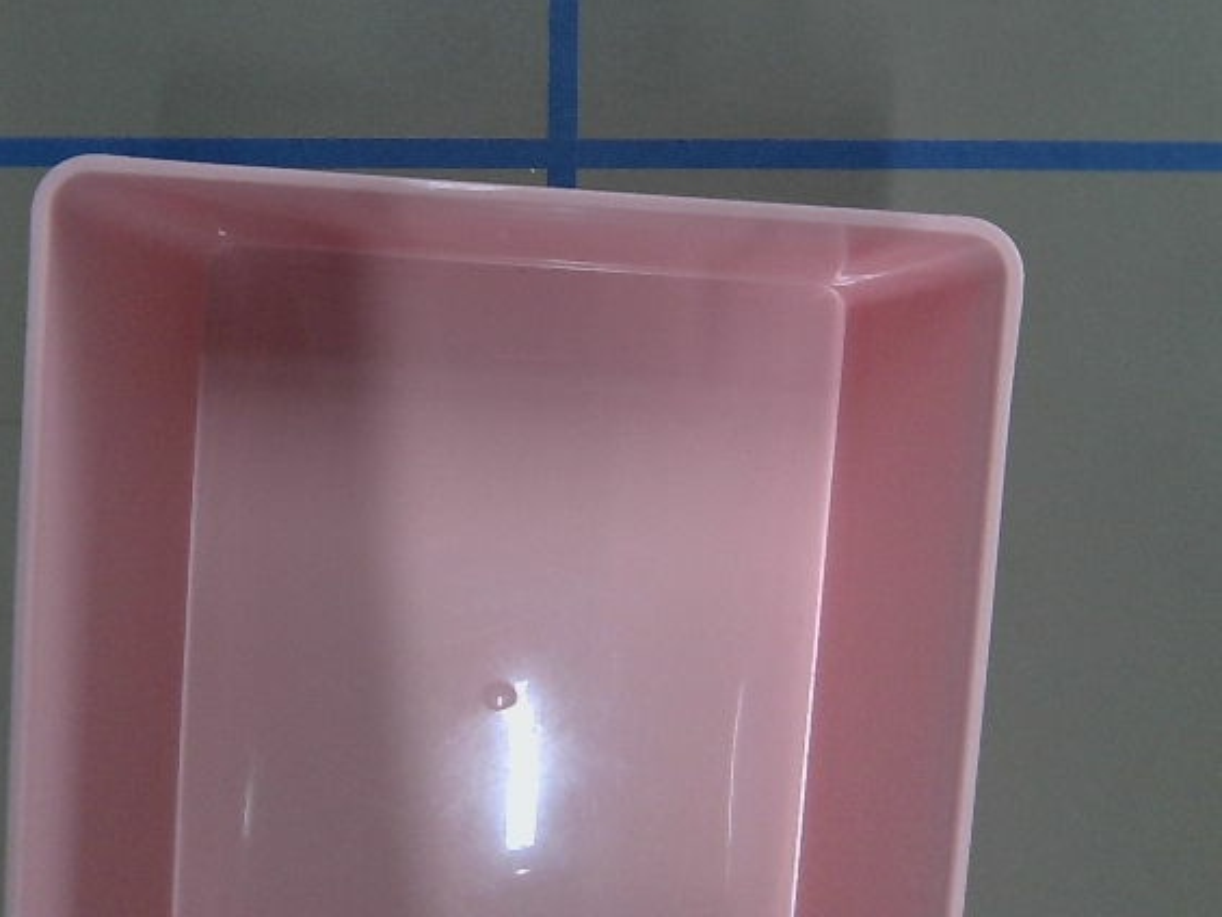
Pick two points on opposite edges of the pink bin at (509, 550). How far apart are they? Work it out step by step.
Real span ≈ 24.6 cm
Edges: (21, 535), (991, 578)
Span in pixels = √((991 - 21)² + (578 - 535)²) = 971 px
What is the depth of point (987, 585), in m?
0.255
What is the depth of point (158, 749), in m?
0.339
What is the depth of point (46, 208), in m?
0.247
